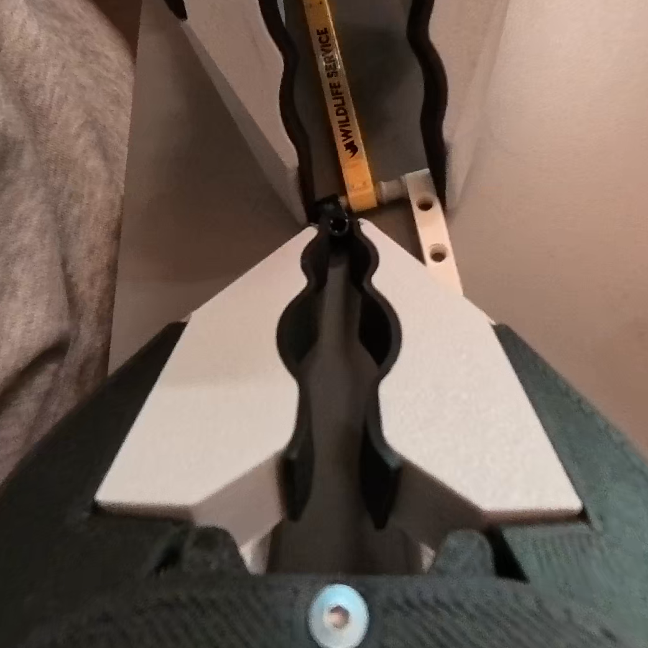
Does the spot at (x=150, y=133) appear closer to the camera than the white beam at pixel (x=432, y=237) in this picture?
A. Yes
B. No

B

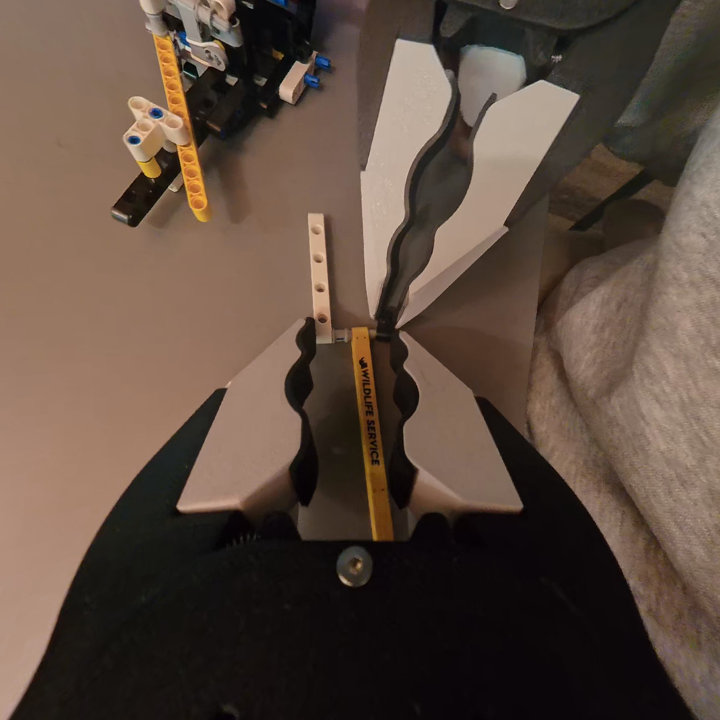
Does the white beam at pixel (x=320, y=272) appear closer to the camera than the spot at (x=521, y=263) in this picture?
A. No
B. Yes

B

